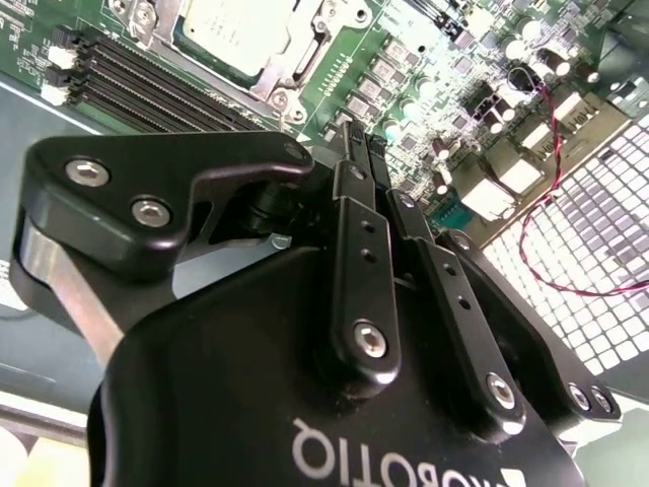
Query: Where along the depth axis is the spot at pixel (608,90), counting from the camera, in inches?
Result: 7.2 in
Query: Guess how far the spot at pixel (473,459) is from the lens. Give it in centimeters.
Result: 7.0 cm
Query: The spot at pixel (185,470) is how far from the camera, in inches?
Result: 1.9 in
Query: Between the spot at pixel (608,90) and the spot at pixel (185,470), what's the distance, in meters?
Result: 0.224 m
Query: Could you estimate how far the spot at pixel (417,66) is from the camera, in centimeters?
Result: 19.3 cm
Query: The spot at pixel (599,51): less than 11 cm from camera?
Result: no
